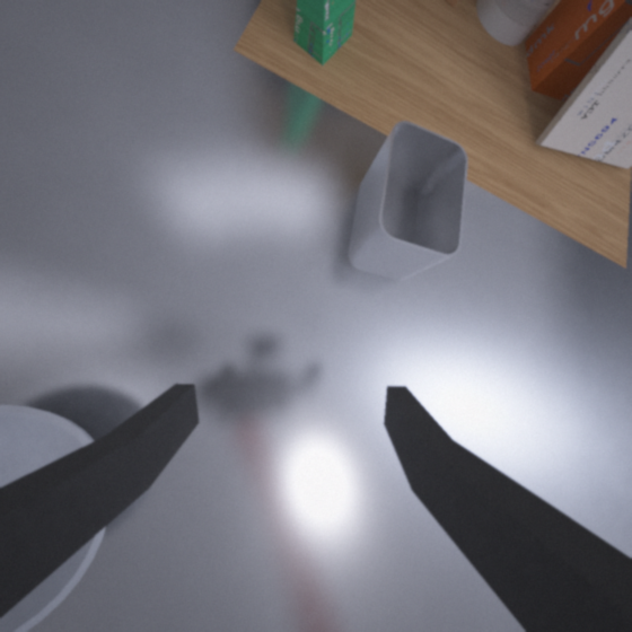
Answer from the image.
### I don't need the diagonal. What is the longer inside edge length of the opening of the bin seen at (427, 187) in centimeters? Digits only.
7.6

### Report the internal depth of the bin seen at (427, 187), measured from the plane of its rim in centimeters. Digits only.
4.6

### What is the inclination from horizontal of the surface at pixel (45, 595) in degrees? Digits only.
60

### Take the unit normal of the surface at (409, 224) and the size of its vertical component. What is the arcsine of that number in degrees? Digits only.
89

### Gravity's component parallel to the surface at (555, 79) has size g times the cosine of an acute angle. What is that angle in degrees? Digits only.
0

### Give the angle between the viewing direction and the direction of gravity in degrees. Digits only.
15

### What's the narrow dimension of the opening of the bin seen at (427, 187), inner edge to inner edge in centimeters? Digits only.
5.1

